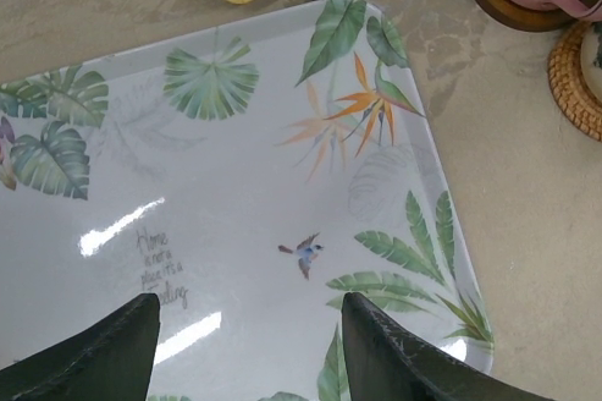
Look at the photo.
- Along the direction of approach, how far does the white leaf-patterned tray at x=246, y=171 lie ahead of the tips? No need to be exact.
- 18 cm
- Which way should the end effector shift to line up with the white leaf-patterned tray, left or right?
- Left
